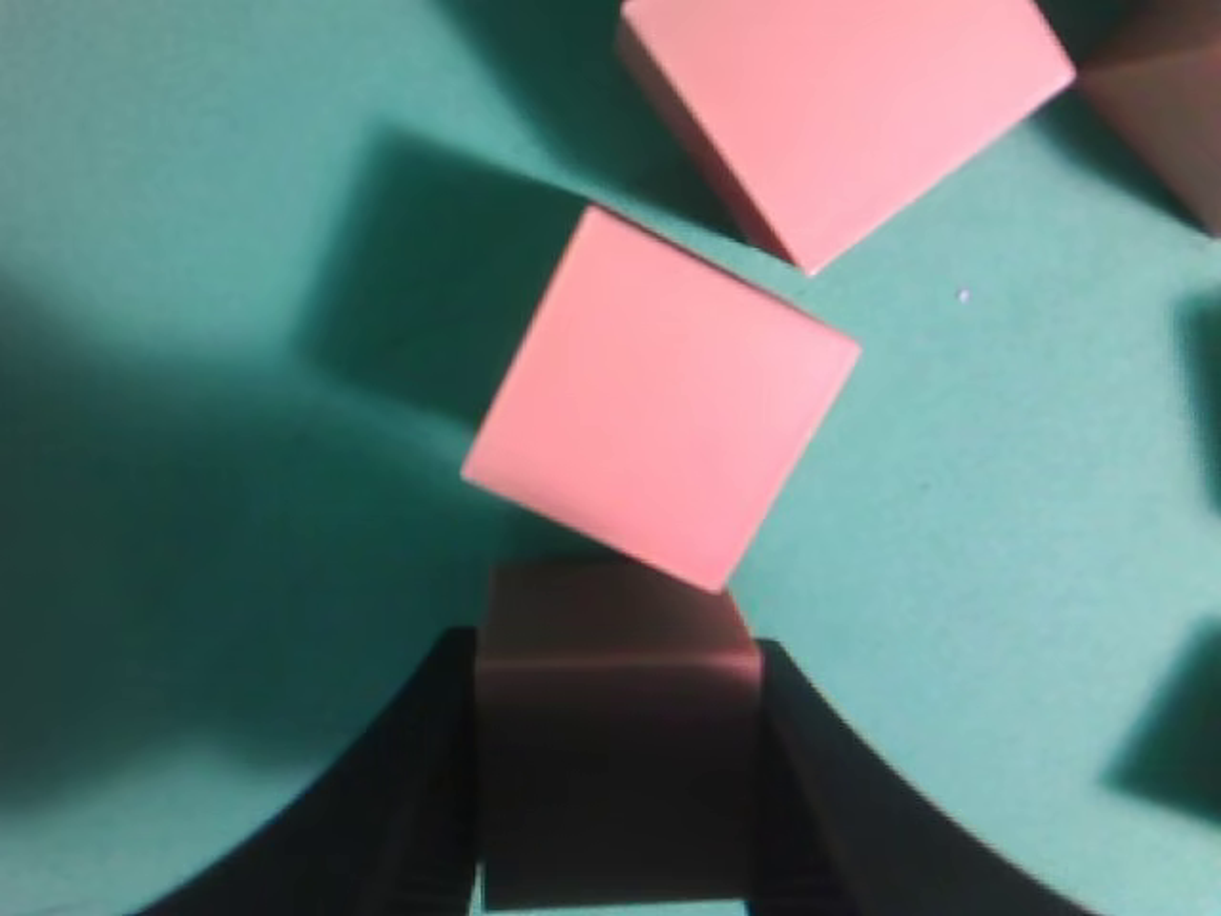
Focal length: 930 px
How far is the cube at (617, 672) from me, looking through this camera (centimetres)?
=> about 9.8 cm
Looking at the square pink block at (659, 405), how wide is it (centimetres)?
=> about 3.0 cm
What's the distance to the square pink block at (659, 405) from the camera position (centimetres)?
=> about 9.3 cm
